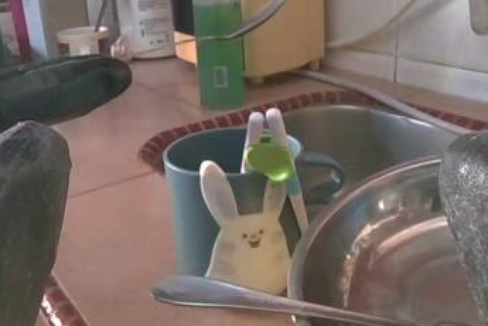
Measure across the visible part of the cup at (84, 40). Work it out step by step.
Physical span ≈ 7.0 cm
Endpoints: (58, 43), (106, 38)
Span in pixels = √((106 − 58)² + (43 − 38)²) = 48 px
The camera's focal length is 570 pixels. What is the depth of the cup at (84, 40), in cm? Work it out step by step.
Distance = focal length × physical span ÷ span in pixels = 570 × 7.0 ÷ 48 = 83.1 cm
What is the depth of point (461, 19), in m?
0.71
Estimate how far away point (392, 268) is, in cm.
27.2
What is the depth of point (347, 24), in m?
0.87
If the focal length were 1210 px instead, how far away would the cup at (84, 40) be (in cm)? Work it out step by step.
Distance = focal length × physical span ÷ span in pixels = 1210 × 7.0 ÷ 48 = 176.5 cm
